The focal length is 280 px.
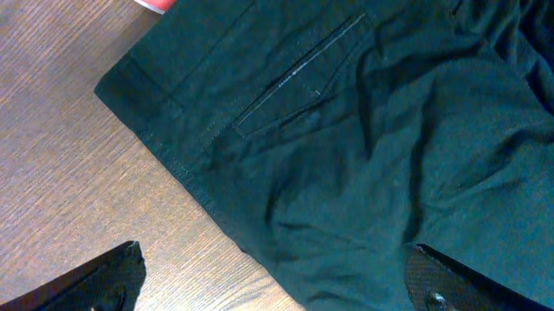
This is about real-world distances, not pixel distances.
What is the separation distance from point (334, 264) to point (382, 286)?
0.179 feet

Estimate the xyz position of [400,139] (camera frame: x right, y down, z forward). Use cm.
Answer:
(10.6, -1.3, 23.5)

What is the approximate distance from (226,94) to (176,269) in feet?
0.557

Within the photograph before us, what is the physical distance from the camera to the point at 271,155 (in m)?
0.237

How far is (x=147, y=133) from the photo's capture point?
0.228 m

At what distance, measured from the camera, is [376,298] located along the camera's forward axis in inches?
10.60

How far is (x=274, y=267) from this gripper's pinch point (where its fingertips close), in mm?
174

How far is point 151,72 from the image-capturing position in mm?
220

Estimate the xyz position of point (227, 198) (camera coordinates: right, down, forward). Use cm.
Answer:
(-4.0, 3.7, 24.0)

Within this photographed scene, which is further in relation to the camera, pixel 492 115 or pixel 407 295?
pixel 407 295

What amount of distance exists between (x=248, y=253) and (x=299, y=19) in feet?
0.674

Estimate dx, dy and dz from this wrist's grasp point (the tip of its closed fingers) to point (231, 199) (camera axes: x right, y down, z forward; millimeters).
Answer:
(-36, 3, 145)

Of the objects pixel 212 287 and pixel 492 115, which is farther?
pixel 212 287

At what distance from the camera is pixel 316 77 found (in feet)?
0.762

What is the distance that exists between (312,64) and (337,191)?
0.109 meters

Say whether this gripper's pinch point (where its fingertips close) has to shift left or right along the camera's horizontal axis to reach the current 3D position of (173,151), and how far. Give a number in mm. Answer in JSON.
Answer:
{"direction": "left", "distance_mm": 83}

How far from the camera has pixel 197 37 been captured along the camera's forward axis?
21.9 centimetres

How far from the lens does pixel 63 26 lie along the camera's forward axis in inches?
9.00

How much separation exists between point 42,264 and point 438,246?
1.194 ft

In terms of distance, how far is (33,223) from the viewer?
0.814 feet

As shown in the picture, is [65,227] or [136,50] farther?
[65,227]

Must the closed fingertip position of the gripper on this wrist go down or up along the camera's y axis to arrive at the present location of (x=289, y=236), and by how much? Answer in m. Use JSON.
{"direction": "down", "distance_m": 0.037}

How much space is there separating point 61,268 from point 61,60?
18.6 cm

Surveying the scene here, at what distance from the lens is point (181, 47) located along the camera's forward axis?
0.719 ft

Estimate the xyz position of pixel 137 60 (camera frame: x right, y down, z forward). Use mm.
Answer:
(-107, -74, 218)
